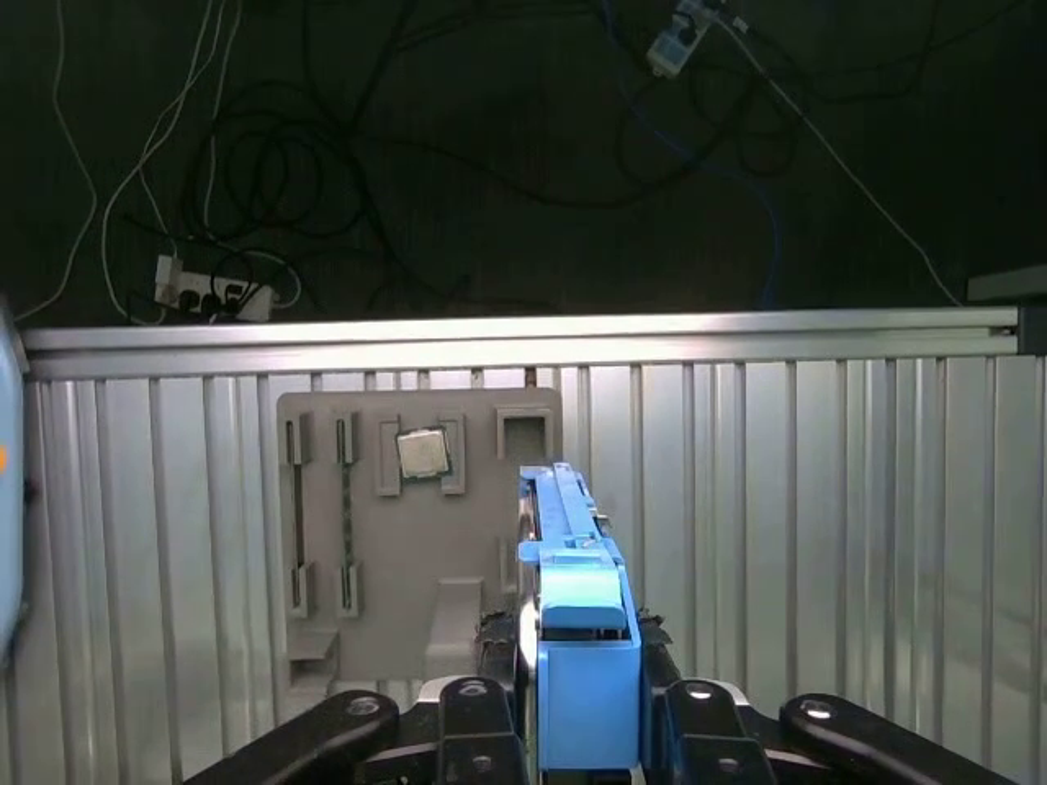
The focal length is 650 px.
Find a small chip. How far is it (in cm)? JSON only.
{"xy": [422, 448], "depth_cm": 46.3}
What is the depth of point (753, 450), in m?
0.49
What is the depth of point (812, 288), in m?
1.34
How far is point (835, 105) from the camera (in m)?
1.31
